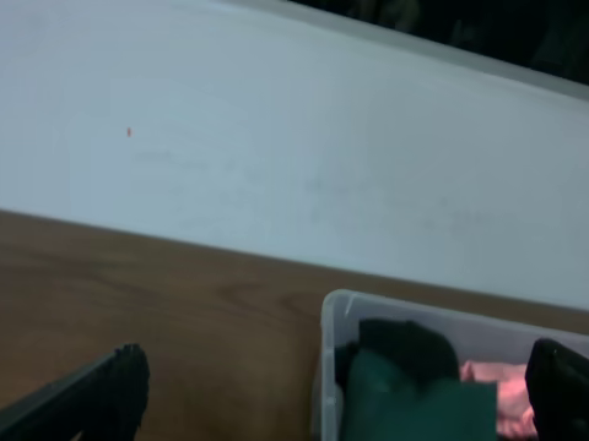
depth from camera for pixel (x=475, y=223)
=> About 64.2 cm.
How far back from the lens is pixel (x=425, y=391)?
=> About 29.1 cm.
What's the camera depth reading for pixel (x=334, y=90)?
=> About 53.7 cm.
